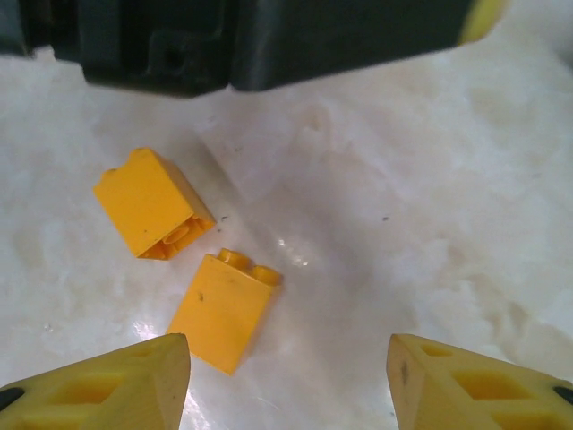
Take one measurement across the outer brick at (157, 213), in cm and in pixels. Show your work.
True span ≈ 4.7 cm
Endpoints: (122, 166), (183, 248)
Span in the image = sqrt((183 - 122)^2 + (248 - 166)^2) = 102 px
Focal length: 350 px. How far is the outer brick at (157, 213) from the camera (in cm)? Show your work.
Distance from the camera = focal length * true span / span in the image = 350 * 4.7 / 102 = 16.1 cm
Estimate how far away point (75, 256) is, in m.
0.183
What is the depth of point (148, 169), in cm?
15.3
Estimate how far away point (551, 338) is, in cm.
15.4
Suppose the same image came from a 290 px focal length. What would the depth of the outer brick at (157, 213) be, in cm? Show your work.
Distance from the camera = focal length * true span / span in the image = 290 * 4.7 / 102 = 13.4 cm
